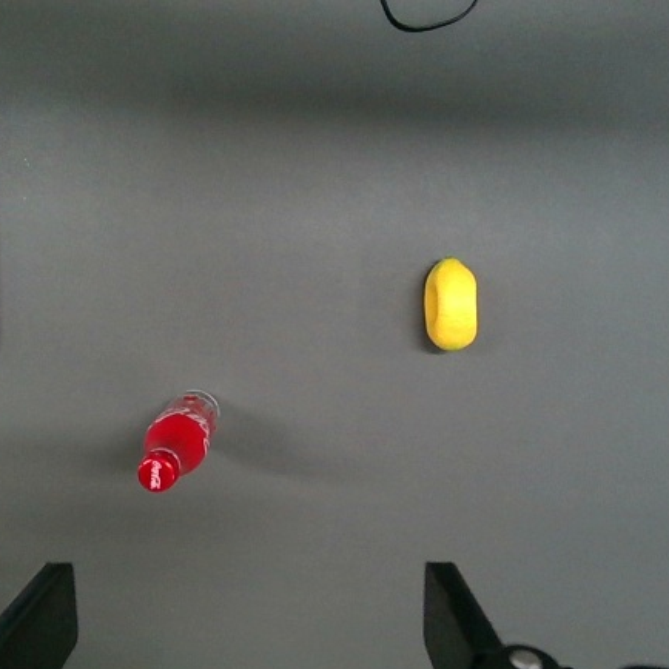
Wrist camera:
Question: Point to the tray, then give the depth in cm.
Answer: I don't see any tray in this image.

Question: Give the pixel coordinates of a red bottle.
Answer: 176,444

